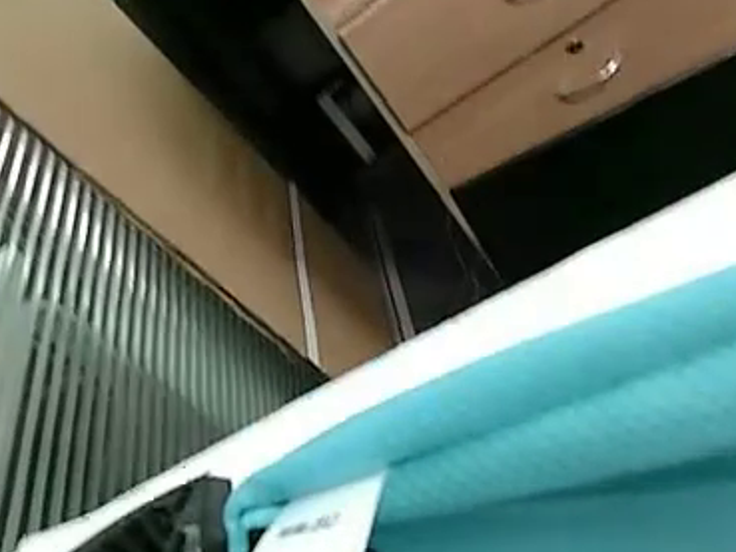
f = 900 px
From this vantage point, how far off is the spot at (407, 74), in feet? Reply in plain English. About 4.8 feet.
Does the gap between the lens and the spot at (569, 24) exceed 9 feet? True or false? false
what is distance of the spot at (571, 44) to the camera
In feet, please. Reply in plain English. It's 4.7 feet away.
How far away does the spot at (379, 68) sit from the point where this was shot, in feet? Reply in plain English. Its depth is about 4.8 feet.
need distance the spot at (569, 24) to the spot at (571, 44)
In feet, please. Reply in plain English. That's roughly 0.1 feet.
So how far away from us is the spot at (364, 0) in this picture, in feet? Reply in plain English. 4.6 feet from the camera.
